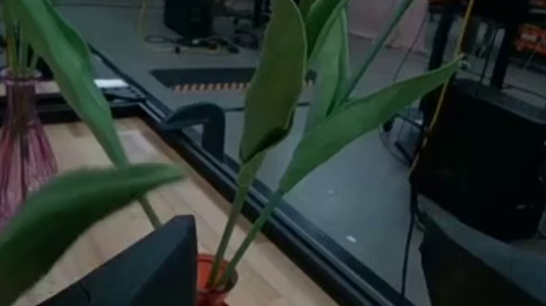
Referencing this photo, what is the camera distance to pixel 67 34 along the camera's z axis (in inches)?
8.62

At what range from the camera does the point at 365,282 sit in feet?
1.506

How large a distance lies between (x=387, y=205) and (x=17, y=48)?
2.193 metres

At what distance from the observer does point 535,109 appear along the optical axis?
2277 millimetres

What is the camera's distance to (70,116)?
729 millimetres

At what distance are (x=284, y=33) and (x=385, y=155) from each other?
114.40 inches

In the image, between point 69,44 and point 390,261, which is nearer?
point 69,44

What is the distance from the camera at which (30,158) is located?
0.464 metres

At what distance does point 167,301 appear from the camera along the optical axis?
8.3 cm

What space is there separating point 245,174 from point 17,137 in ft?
1.001

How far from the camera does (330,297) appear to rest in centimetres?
46.1

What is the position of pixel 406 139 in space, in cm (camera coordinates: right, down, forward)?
(77.8, -8.2, 312.3)

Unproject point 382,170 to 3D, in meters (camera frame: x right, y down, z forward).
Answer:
(0.576, 0.089, 2.829)

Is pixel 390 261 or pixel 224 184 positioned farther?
pixel 390 261

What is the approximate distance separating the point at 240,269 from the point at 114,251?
11.3 cm

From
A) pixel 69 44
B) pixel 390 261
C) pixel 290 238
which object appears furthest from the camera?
pixel 390 261

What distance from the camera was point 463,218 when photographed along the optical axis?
2364 mm

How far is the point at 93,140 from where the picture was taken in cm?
68.5

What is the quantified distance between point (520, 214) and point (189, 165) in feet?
6.569

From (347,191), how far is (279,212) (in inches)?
80.30

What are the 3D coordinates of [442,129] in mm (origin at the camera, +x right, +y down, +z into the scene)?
(784, -110, 2478)

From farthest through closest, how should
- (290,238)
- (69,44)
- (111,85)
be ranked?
(111,85) → (290,238) → (69,44)

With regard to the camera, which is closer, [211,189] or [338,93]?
[338,93]
